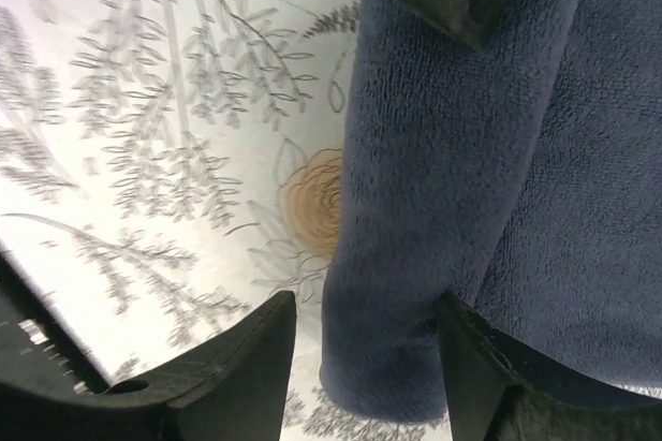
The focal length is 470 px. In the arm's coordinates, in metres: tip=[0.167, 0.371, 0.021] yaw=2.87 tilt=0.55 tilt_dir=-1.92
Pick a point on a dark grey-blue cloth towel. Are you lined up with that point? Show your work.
Dark grey-blue cloth towel: pixel (579, 172)
Where the gripper would land: (365, 301)
Error right in the picture ≈ 0.069 m
Error up in the picture ≈ 0.039 m
Picture right, in the arm's axes = (cos(yaw), sin(yaw)) = (cos(2.87), sin(2.87)) = (-0.963, 0.268)
Picture up, in the arm's axes = (-sin(yaw), cos(yaw)) = (-0.268, -0.963)
Move = error right · picture right + error up · picture up = 0.069 · (-0.963, 0.268) + 0.039 · (-0.268, -0.963) = (-0.077, -0.019) m
Target = tip + move = (0.167, 0.371) + (-0.077, -0.019) = (0.090, 0.352) m
Length of the move = √((-0.077)² + (-0.019)²) = 0.079 m
Lined up (within 0.02 m)? 0.079 ≥ 0.02, so no
